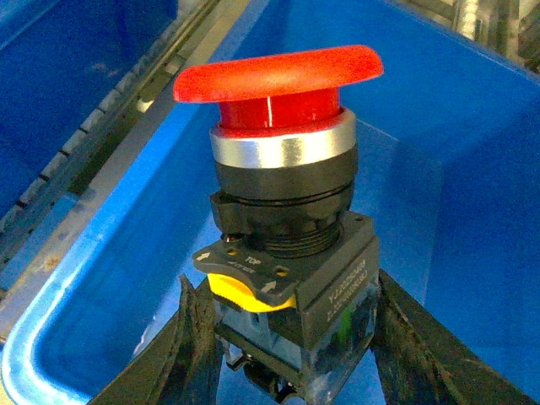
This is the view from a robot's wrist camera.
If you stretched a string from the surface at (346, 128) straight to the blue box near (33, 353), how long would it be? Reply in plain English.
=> The surface at (346, 128) and the blue box near (33, 353) are 178mm apart.
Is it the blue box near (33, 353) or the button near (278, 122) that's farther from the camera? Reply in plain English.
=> Seen from the camera, of the blue box near (33, 353) and the button near (278, 122) the further one is the blue box.
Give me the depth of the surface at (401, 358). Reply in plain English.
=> The surface at (401, 358) appears at a camera distance of 75mm.
